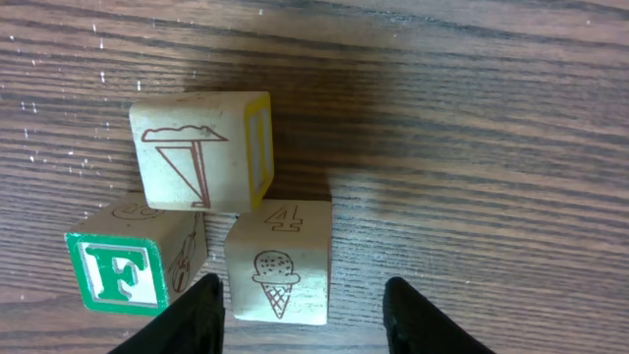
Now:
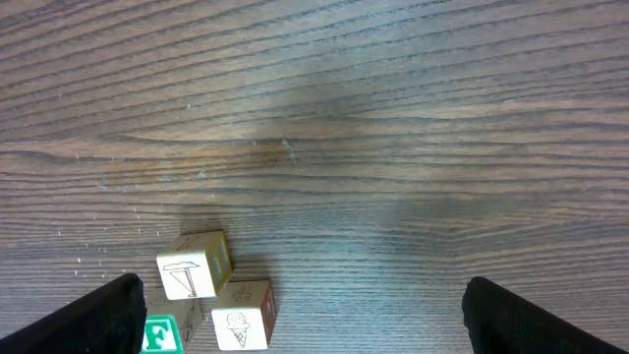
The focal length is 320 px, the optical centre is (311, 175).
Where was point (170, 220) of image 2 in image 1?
[166, 60]
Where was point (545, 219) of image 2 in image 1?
out of view
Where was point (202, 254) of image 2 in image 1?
[235, 114]
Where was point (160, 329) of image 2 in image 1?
[128, 265]
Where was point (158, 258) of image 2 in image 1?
[134, 114]
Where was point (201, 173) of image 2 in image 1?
out of view
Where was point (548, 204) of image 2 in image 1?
out of view
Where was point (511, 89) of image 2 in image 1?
out of view
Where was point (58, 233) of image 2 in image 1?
out of view
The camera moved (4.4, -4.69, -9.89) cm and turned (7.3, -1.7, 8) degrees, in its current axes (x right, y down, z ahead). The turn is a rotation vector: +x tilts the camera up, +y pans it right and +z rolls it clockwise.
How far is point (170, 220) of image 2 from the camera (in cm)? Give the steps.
In image 1: (166, 60)
Lens distortion: small
Corrected for the turn = (166, 60) rotated by (-7.3, 1.7, -8) degrees = (171, 125)
Parallax in y = 125 - 220 = -95 px
Pixels from centre = 125 - 175 = -50 px
Depth = (focal length * move down - pixels from centre * move ahead) / parallax = (320 * (-4.69) - (-50) * (-9.89)) / (-95) = (-1500.8 - 494.5) / (-95) = -1995.3 / (-95) = 21.0 cm
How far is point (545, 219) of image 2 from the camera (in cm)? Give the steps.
In image 1: out of view, so can't triangulate
Depth: about 18.7 cm
